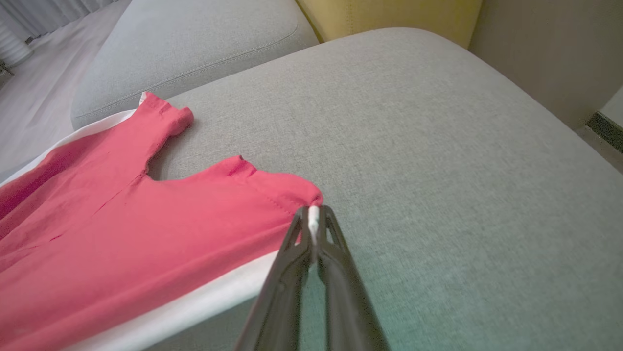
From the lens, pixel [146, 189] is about 216mm away.
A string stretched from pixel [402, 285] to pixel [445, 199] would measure 73mm.
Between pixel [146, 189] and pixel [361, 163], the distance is 193mm.
